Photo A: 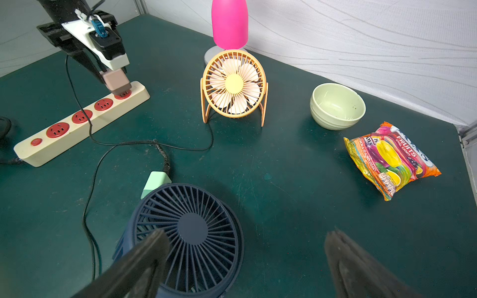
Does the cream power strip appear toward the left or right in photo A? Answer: left
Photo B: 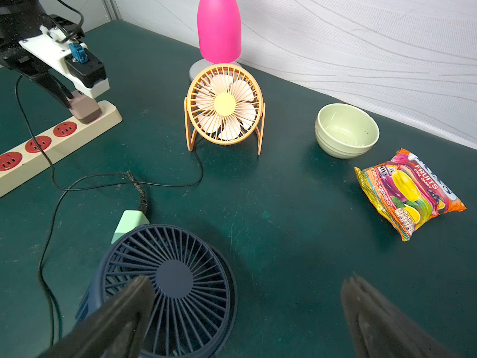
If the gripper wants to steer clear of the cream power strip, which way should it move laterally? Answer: right
